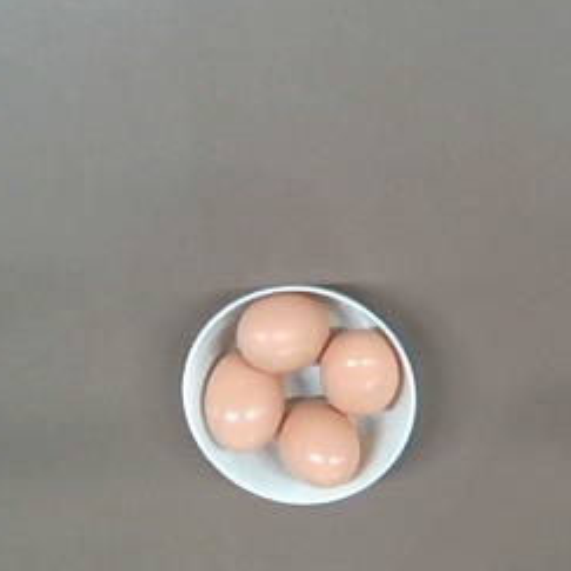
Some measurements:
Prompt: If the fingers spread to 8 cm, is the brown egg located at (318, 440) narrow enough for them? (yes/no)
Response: yes

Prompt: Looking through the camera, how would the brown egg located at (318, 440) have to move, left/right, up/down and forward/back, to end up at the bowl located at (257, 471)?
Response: left 3.3 cm; down 1.8 cm; forward 1.7 cm

